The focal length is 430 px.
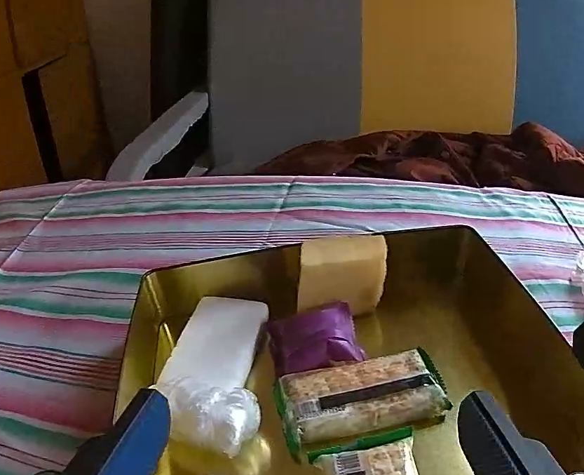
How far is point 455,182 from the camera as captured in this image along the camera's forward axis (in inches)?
27.60

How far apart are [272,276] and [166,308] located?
9.2 cm

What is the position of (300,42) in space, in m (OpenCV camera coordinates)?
(0.016, -0.468, 0.953)

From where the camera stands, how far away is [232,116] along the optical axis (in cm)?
105.7

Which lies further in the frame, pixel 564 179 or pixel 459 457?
pixel 564 179

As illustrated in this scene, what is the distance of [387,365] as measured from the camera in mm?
271

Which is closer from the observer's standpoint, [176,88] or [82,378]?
[82,378]

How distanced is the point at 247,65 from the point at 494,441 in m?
1.045

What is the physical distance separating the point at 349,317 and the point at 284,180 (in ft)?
0.911

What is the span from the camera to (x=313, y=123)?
102.5cm

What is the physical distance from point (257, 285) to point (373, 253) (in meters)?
0.096

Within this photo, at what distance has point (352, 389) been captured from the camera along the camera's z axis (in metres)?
0.255

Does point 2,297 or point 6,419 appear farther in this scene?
point 2,297

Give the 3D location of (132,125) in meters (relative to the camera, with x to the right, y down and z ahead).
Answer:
(-0.548, -0.391, 1.367)

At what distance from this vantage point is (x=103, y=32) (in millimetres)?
1195

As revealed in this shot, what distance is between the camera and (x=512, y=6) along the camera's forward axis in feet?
2.602

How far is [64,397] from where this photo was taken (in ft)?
0.922
